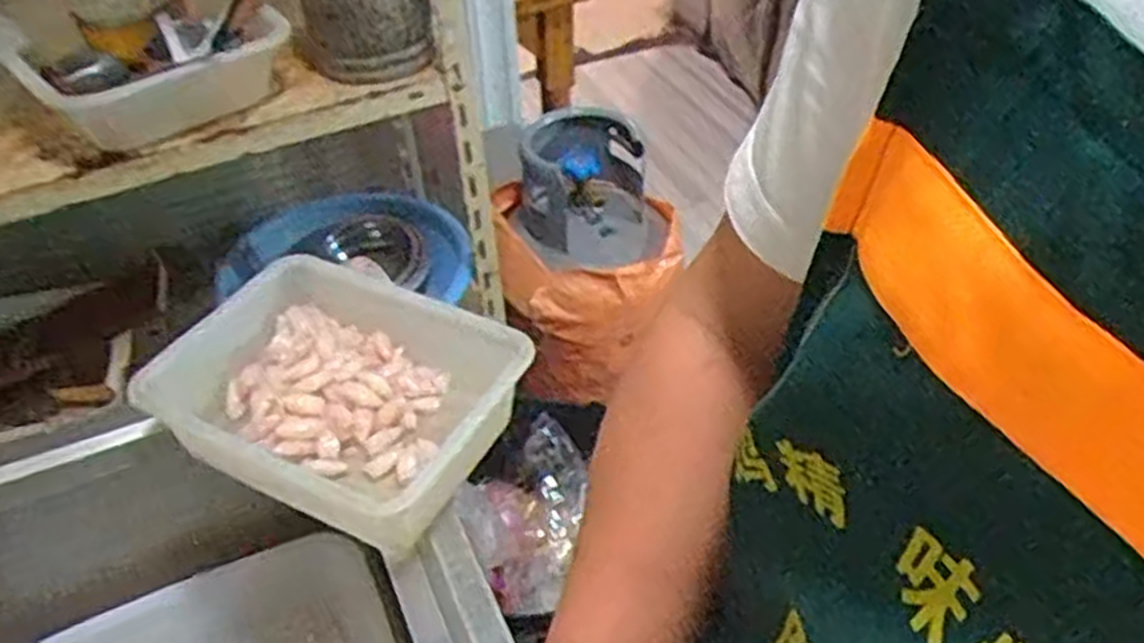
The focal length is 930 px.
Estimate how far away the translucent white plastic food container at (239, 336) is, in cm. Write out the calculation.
Endpoints: (203, 318), (482, 459)
Actual size ≈ 26.8 cm
Size in pixels = √((482 - 203)² + (459 - 318)²) = 313 px
Distance from the camera = focal length × actual size / size in pixels = 930 × 26.8 / 313 = 79.6 cm
